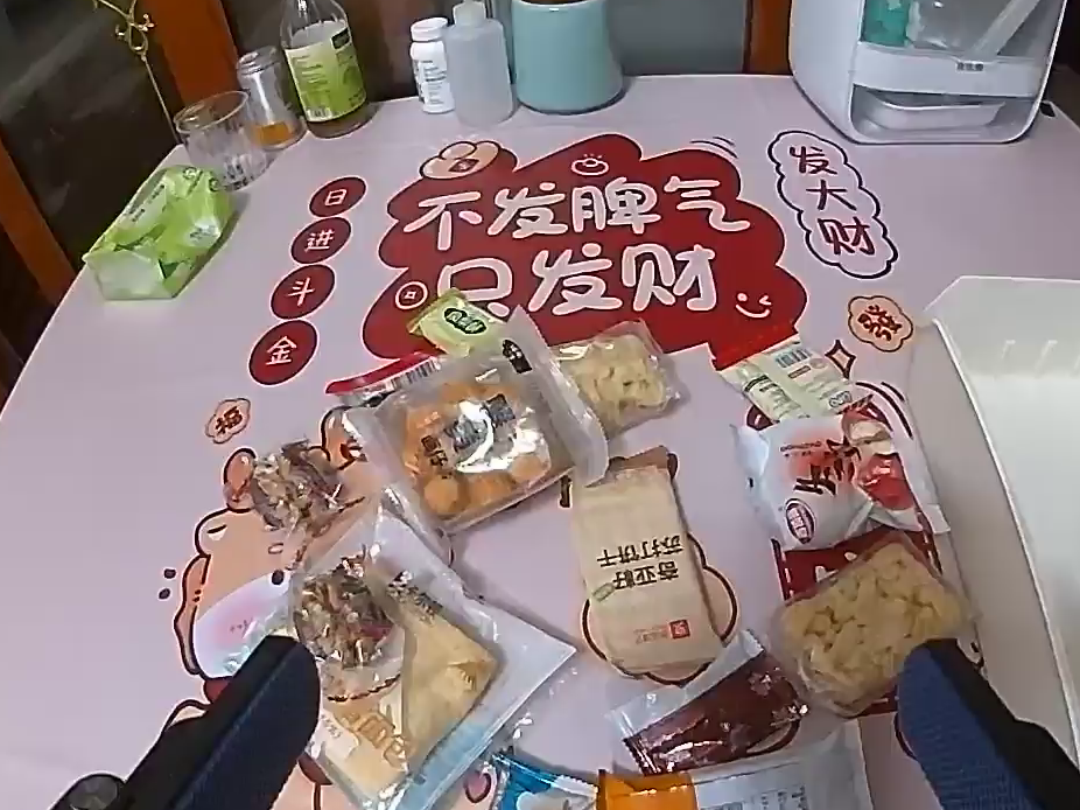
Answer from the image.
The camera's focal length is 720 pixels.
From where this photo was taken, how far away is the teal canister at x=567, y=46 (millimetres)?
Depth: 619 mm.
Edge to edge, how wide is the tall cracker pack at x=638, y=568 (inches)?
Something like 2.5 in.
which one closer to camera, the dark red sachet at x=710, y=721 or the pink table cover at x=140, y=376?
Pretty sure it's the dark red sachet.
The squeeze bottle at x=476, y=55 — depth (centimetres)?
The squeeze bottle at x=476, y=55 sits about 62.3 cm away.
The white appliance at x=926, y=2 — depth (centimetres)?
Maybe 52.2 cm.
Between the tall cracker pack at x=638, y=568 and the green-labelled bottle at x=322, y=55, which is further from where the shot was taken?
The green-labelled bottle, it's more distant.
